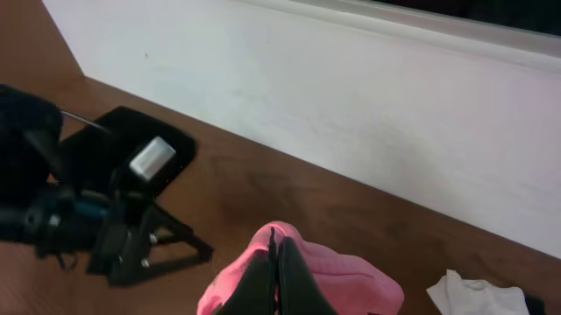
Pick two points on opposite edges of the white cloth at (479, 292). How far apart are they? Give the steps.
Actual span ≈ 15.9 cm
Edge pixels: (428, 292), (522, 292)
Apparent span = 522 - 428 = 94 px
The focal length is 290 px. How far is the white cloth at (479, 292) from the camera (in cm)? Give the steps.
Distance = focal length · actual span / apparent span = 290 · 15.9 / 94 = 49.1 cm
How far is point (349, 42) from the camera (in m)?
0.47
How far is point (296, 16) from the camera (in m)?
0.48
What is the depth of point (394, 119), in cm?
52.9
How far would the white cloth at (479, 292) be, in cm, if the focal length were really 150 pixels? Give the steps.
Distance = focal length · actual span / apparent span = 150 · 15.9 / 94 = 25.4 cm
